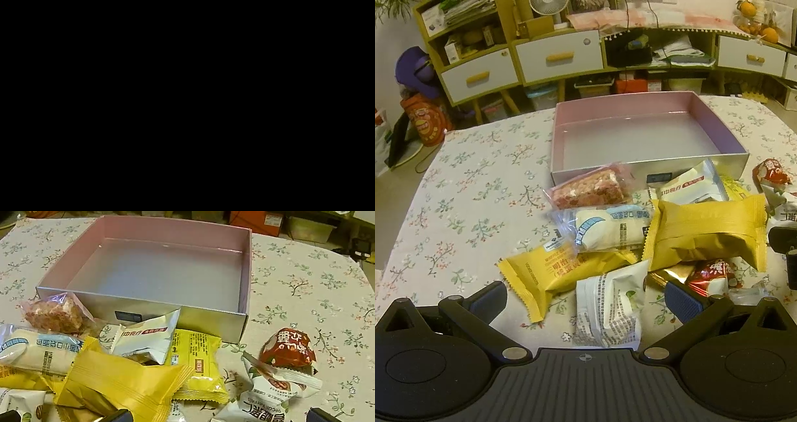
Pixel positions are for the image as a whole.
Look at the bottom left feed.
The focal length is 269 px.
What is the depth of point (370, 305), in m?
0.379
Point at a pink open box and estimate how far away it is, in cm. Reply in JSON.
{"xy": [246, 271], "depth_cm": 33.1}
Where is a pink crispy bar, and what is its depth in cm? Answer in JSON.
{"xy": [53, 316], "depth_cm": 23.7}
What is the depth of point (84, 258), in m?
0.353
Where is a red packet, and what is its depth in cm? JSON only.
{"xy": [288, 348], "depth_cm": 26.5}
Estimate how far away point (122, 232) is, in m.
0.394
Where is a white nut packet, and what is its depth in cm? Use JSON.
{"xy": [257, 420], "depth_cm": 21.2}
